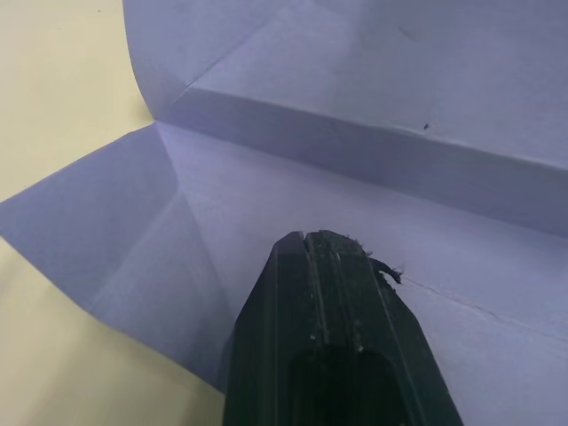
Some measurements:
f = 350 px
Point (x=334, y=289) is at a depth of 6.3 cm.
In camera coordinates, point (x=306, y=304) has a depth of 6.0 cm.
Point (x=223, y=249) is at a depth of 10.4 cm.
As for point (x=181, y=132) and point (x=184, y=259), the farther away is point (x=181, y=132).
